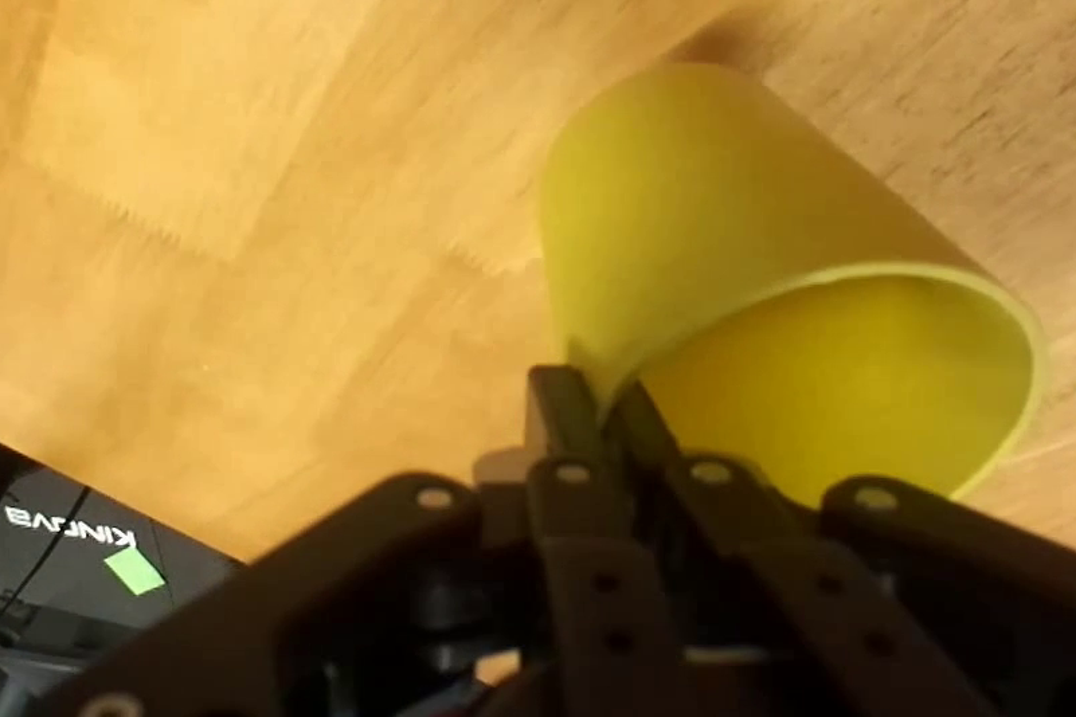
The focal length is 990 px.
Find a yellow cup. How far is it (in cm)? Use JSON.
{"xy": [763, 293], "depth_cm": 14.0}
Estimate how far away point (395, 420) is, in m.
0.380
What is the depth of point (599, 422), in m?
0.151
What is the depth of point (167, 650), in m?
0.094
